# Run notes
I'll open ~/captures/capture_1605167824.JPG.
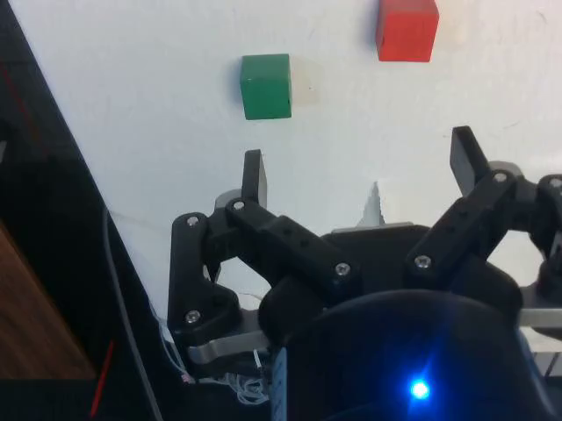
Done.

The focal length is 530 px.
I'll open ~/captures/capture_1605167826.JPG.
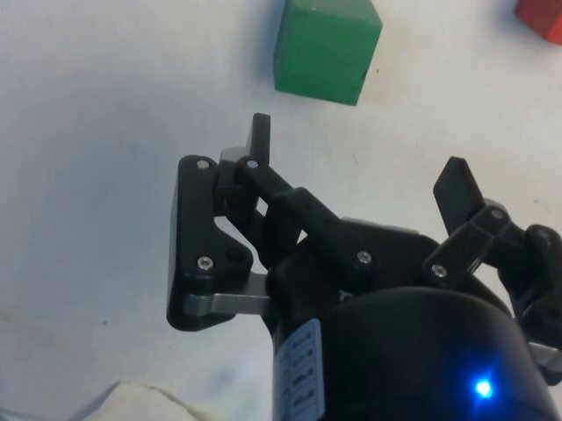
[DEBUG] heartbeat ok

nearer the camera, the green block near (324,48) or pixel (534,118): green block near (324,48)
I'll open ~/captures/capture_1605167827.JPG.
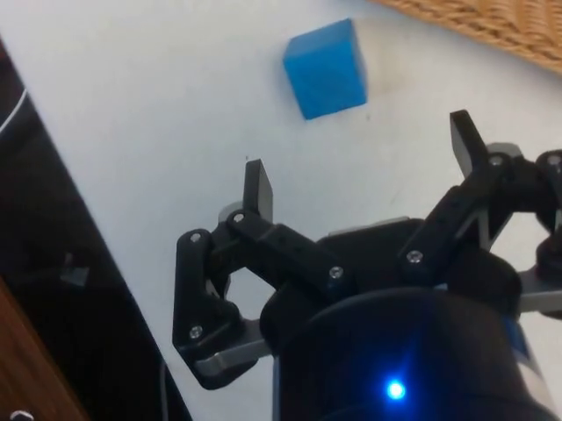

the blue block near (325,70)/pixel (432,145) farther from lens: pixel (432,145)
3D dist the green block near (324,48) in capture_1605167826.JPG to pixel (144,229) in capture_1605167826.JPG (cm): 21.8
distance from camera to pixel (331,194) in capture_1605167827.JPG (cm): 49.0
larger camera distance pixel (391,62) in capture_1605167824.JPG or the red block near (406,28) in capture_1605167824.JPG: pixel (391,62) in capture_1605167824.JPG
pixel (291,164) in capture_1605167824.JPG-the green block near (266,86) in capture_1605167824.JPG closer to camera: green block near (266,86) in capture_1605167824.JPG
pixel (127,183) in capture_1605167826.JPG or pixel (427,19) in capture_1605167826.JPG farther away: pixel (127,183) in capture_1605167826.JPG
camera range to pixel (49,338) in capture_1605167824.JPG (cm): 103.3
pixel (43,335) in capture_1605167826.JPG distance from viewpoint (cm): 50.8
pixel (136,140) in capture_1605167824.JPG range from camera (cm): 65.9
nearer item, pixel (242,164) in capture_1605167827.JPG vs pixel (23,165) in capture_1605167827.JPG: pixel (242,164) in capture_1605167827.JPG
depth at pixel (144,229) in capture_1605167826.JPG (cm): 43.3
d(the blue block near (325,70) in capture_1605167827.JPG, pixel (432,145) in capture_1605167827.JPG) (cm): 12.9
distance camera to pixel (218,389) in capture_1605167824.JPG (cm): 108.4
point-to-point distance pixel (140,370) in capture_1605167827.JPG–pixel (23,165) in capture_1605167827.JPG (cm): 80.4
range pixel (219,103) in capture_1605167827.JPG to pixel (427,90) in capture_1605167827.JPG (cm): 16.9
